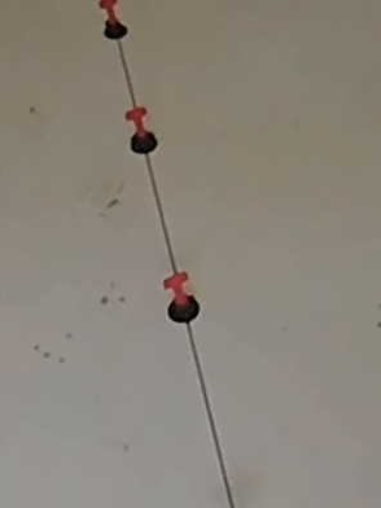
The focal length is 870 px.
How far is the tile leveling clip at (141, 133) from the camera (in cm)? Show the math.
Edges: (131, 108), (147, 154)
Actual size ≈ 5.7 cm
Apparent size = √((147 - 131)² + (154 - 108)²) = 49 px
Depth = focal length · actual size / apparent size = 870 · 5.7 / 49 = 101.2 cm
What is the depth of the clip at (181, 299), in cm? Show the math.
Edges: (170, 275), (188, 323)
Actual size ≈ 5.0 cm
Apparent size = √((188 - 170)² + (323 - 275)²) = 51 px
Depth = focal length · actual size / apparent size = 870 · 5.0 / 51 = 85.3 cm
